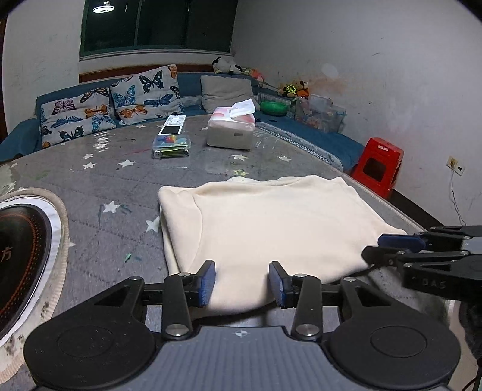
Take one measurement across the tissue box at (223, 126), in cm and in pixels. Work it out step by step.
Real span ~ 8.5 cm
Edge pixels: (207, 125), (253, 130)
Span in pixels = sqrt((253 - 207)**2 + (130 - 125)**2) = 46 px
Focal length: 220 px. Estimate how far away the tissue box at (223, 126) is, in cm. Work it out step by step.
Distance from the camera = focal length * real span / span in pixels = 220 * 8.5 / 46 = 40.7 cm
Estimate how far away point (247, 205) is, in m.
0.234
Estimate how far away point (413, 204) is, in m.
1.542
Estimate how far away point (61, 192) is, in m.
0.245
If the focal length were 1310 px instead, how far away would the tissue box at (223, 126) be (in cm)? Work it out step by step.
Distance from the camera = focal length * real span / span in pixels = 1310 * 8.5 / 46 = 242.1 cm
